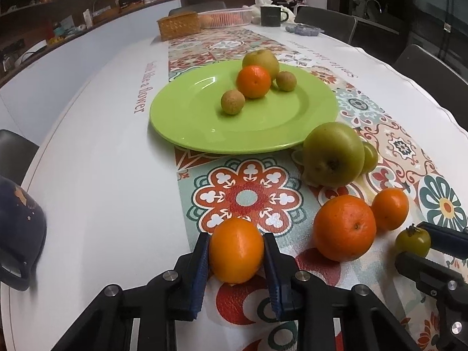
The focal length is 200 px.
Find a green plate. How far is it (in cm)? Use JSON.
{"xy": [205, 125], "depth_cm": 19.6}
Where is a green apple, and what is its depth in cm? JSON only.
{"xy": [332, 158], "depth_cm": 12.2}
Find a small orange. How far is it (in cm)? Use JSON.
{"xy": [236, 250], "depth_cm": 9.7}
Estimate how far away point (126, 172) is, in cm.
17.8
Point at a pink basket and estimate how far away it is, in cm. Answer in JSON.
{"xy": [225, 18], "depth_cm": 59.7}
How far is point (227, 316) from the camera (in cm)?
10.2
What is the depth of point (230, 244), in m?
0.098
